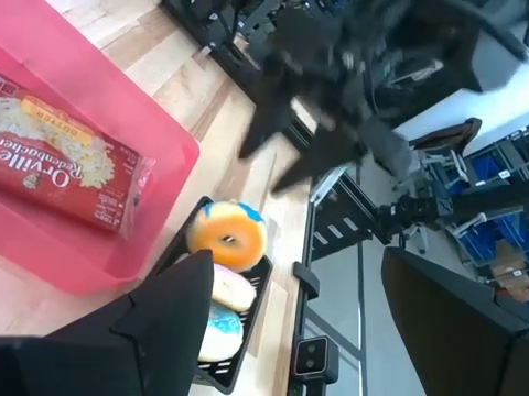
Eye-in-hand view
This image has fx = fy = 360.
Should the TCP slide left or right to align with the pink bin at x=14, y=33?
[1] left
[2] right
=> 1
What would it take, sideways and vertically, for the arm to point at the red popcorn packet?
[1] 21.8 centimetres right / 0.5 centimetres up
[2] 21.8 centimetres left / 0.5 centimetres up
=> 2
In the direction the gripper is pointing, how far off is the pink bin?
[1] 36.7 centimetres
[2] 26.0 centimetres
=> 2
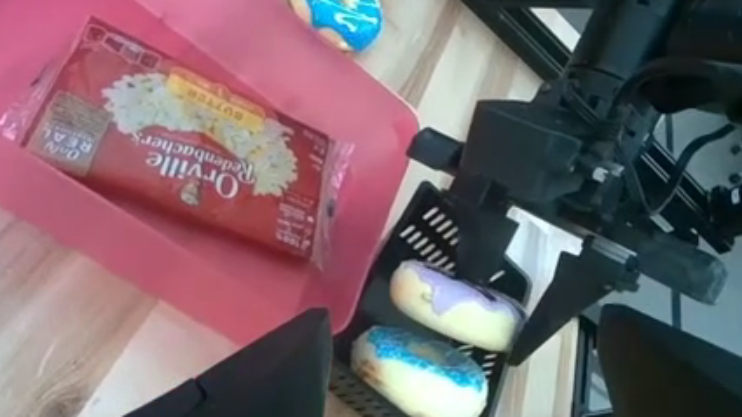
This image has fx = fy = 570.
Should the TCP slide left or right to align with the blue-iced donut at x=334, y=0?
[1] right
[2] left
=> 2
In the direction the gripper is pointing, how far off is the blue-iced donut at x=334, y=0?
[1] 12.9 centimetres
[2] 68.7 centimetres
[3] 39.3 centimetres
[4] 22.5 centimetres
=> 3
